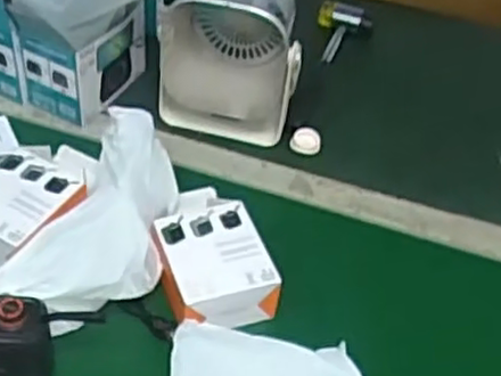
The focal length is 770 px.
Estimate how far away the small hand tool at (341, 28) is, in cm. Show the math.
Edge pixels: (330, 1), (330, 63)
True size across the line of sight ≈ 8.8 cm
Size in pixels = 63 - 1 = 62 px
Depth = focal length × true size / size in pixels = 770 × 8.8 / 62 = 109.3 cm
